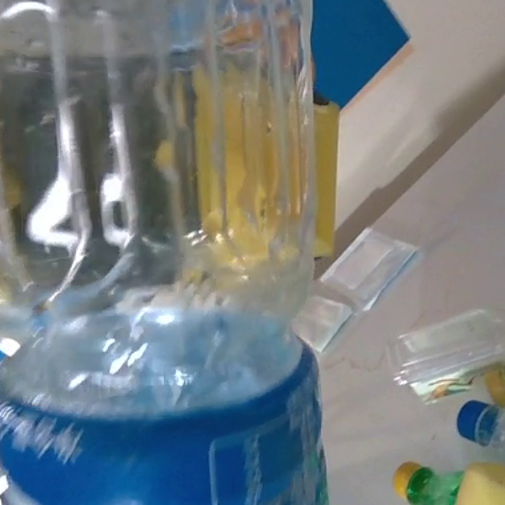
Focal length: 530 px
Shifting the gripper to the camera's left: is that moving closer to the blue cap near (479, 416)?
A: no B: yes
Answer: A
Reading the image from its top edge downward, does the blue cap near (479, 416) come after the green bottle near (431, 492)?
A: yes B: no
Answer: B
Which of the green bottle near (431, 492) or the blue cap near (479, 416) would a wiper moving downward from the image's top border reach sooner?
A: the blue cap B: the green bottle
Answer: A
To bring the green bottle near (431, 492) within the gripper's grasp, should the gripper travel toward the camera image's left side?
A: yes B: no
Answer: B
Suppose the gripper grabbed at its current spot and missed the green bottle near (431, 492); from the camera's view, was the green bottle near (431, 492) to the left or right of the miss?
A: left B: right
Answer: B
